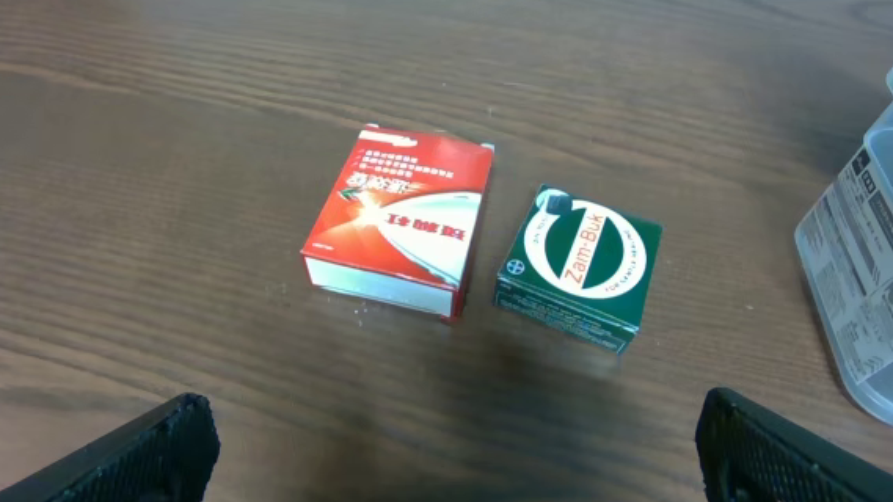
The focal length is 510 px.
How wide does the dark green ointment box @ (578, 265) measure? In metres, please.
It measures about 0.061 m.
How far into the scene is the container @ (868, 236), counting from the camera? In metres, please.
Its depth is about 0.204 m.
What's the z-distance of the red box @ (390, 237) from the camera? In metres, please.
About 0.227 m.
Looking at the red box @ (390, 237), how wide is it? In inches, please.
That'd be about 2.7 in.
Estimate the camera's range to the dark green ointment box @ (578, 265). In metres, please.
That's 0.226 m.
